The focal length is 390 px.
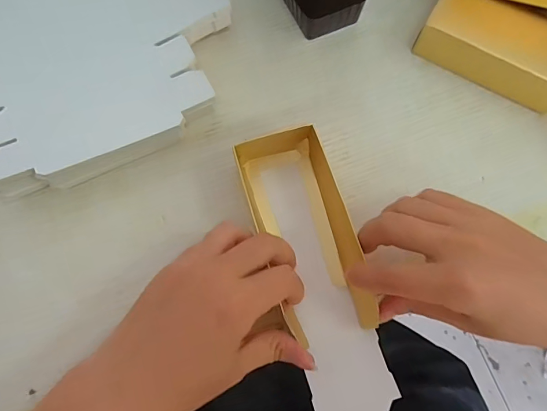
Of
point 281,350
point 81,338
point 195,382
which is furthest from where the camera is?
point 81,338

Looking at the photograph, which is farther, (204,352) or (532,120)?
(532,120)

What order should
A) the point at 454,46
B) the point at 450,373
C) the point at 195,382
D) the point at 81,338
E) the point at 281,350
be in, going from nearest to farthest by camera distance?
1. the point at 195,382
2. the point at 281,350
3. the point at 81,338
4. the point at 454,46
5. the point at 450,373

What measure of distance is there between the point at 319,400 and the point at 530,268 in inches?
5.55

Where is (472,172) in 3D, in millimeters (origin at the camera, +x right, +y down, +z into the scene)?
(148, -25, 294)

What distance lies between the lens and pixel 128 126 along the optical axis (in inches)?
11.60

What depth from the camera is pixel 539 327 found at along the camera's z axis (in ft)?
0.651

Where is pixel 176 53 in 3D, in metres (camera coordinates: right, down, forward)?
(-0.073, -0.114, 0.293)

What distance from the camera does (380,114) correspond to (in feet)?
1.016

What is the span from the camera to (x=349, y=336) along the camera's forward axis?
0.257 metres

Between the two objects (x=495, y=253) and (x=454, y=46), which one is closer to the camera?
(x=495, y=253)

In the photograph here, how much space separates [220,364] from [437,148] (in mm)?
219

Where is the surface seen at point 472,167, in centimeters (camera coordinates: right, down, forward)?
(14.9, -2.8, 29.5)

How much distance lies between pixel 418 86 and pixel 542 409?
968 mm

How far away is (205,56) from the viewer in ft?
1.035

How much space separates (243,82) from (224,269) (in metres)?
0.166

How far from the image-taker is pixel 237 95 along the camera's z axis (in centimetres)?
30.8

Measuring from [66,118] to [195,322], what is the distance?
7.48 inches

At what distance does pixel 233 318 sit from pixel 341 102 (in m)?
0.195

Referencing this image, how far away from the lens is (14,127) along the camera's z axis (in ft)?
0.885

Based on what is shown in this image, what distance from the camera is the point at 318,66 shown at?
318 mm

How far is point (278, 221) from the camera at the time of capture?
0.279 m
